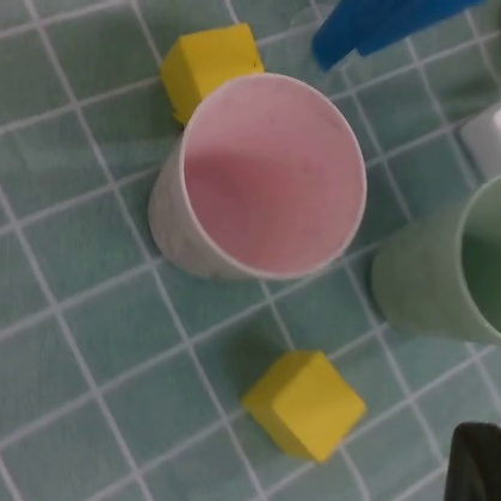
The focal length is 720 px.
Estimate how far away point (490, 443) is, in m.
0.105
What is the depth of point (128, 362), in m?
0.347
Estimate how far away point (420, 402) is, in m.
0.397
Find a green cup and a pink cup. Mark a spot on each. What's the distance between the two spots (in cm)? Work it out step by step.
Green cup: pixel (494, 270), depth ≈ 37.1 cm
Pink cup: pixel (260, 179), depth ≈ 35.7 cm
Difference across the image ≈ 12.7 cm
Depth difference = 37.1 − 35.7 = 1.4 cm
Total distance = √(difference across the image² + depth difference²) = √(12.7² + 1.4²) = 12.8 cm
